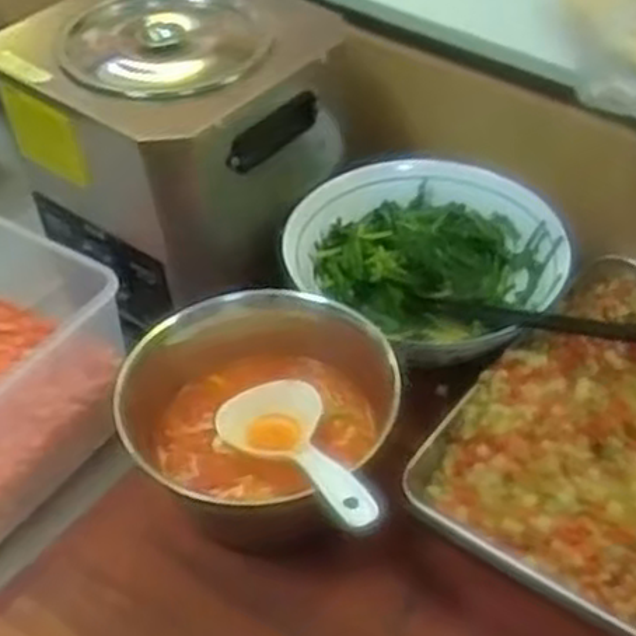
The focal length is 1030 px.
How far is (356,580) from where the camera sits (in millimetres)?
629

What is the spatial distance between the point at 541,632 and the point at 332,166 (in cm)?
40.2

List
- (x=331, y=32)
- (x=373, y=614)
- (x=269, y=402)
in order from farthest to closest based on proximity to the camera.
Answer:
(x=331, y=32), (x=269, y=402), (x=373, y=614)

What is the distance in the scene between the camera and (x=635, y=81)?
25.82 inches

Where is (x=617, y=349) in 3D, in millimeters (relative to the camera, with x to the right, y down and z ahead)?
(219, 23, 735)

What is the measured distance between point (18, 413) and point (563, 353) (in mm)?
374

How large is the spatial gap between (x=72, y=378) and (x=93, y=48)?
233 millimetres

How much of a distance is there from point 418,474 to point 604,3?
0.338 meters

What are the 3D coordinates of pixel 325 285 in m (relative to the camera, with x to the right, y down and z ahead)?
(0.006, -0.024, 0.781)

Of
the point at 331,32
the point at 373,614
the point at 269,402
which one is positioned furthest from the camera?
the point at 331,32

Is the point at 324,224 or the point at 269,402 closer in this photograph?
the point at 269,402

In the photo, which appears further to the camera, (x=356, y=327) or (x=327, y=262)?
(x=327, y=262)

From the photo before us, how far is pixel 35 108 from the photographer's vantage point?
29.66 inches

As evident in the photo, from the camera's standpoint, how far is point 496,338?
70.9 centimetres

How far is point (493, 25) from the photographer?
101.5cm

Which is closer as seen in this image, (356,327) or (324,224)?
(356,327)

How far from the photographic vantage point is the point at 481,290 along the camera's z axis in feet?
2.635

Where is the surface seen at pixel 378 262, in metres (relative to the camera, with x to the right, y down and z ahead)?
(0.046, -0.042, 0.780)

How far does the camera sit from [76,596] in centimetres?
65.4

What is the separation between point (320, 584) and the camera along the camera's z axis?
25.17 inches

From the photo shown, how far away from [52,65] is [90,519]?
1.039 feet

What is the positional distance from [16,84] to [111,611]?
0.366 meters

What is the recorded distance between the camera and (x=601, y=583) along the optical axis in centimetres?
57.7
